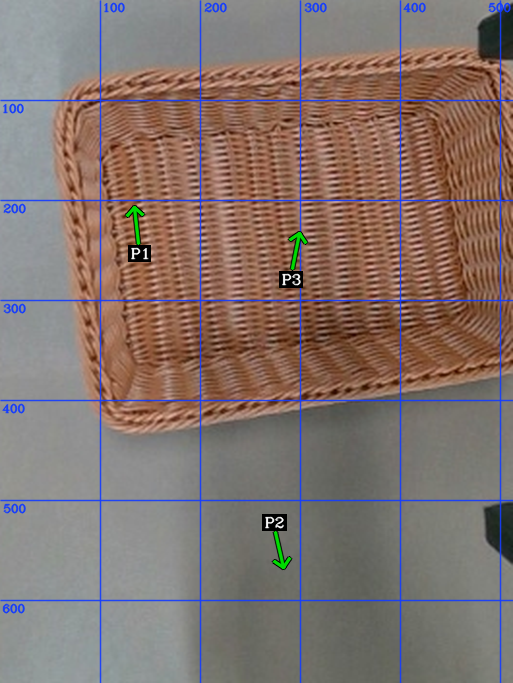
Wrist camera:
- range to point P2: 0.616 metres.
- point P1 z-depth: 0.547 metres.
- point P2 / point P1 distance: 0.303 metres.
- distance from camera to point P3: 0.578 metres.
